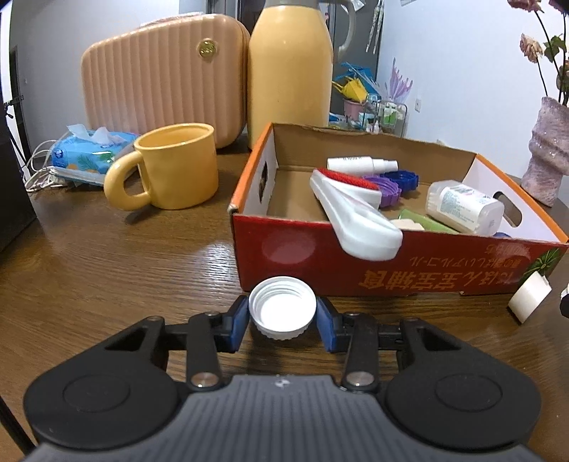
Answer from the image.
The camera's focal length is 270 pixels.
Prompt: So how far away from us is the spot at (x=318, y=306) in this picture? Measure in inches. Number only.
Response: 5.5

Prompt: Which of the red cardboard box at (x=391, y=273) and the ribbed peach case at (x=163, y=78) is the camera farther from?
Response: ribbed peach case

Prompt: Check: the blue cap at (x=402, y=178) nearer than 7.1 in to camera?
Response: no

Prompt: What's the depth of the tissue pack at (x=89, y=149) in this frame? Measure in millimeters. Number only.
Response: 287

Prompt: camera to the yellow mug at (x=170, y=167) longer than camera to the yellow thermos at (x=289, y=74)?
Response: no

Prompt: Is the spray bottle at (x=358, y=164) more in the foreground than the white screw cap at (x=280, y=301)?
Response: no

